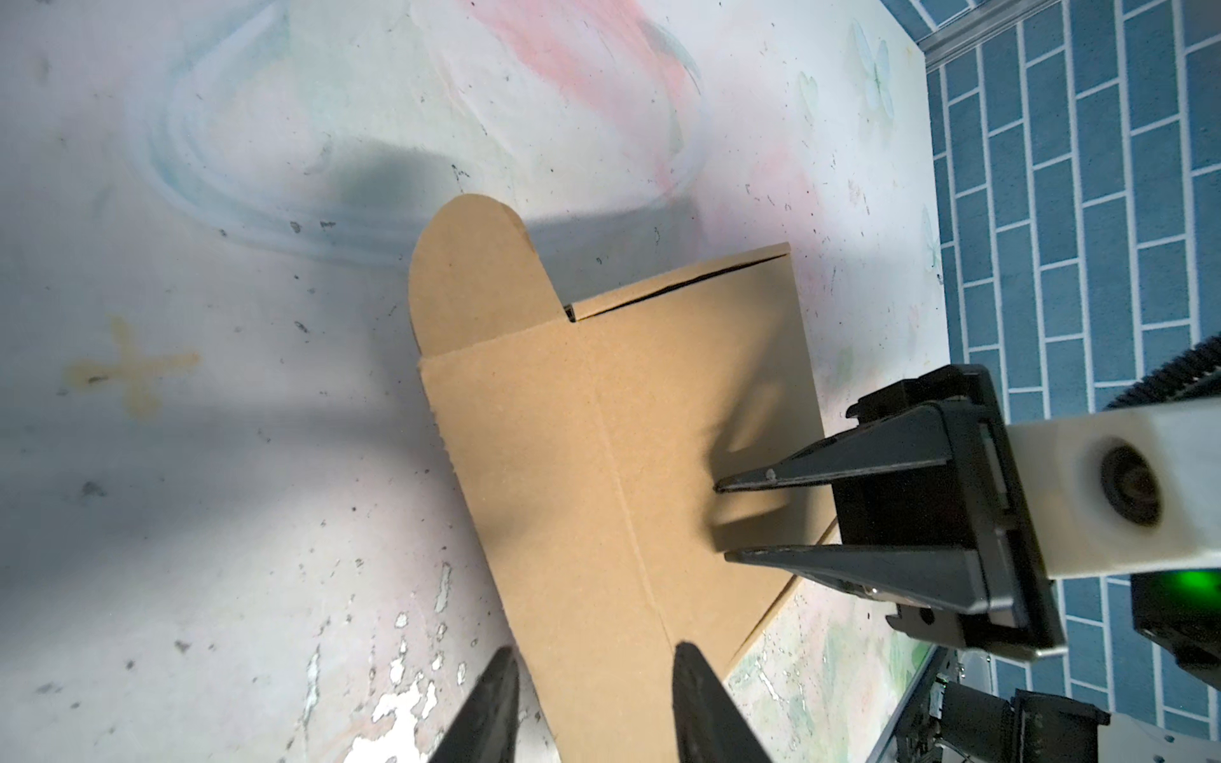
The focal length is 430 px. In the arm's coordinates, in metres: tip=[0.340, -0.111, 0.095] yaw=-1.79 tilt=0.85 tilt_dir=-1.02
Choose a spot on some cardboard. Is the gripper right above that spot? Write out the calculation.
Cardboard: pixel (612, 401)
Spot straight below the gripper: (524, 609)
Error right in the image ≈ 0.033 m
Error up in the image ≈ 0.057 m
Image right, in the arm's axes = (cos(yaw), sin(yaw)) = (cos(-1.79), sin(-1.79)) = (-0.217, -0.976)
Image up, in the arm's axes = (-sin(yaw), cos(yaw)) = (0.976, -0.217)
Move = error right · image right + error up · image up = 0.033 · (-0.217, -0.976) + 0.057 · (0.976, -0.217) = (0.048, -0.045) m
Target = tip + move = (0.340, -0.111) + (0.048, -0.045) = (0.388, -0.156) m
Distance to move = √(0.048² + (-0.045)²) = 0.066 m
Lined up (within 0.02 m)? 0.066 ≥ 0.02, so no
